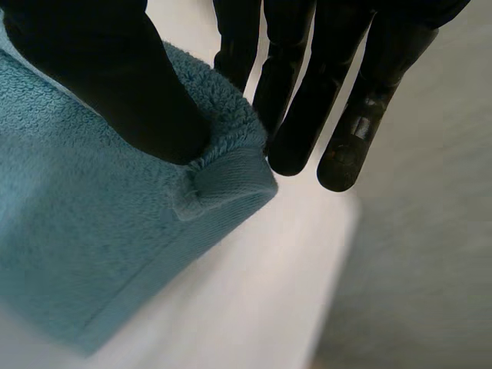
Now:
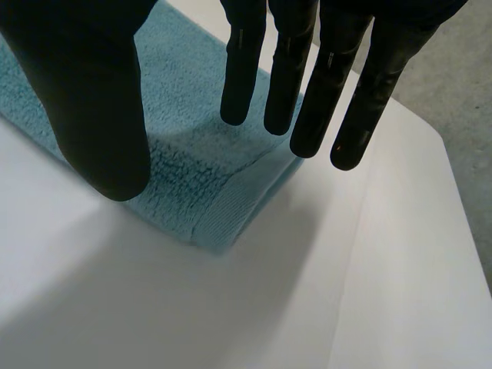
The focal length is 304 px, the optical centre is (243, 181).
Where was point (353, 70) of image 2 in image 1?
[331, 120]
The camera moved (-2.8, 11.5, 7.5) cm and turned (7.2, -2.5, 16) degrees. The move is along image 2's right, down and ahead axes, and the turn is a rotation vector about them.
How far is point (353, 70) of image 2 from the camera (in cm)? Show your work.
In image 1: (331, 120)
Lens distortion: small
Without the rotation = (331, 120) rotated by (-7.2, 2.5, -16) degrees = (328, 135)
Disparity in y = 135 − 70 = 65 px
Pixels from centre = 135 − 181 = -46 px
Depth = (focal length × move down − pixels from centre × move ahead) / disparity = (304 × 11.5 − (-46) × 7.5) / 65 = (3496 − (-345)) / 65 = 3841 / 65 = 59.1 cm
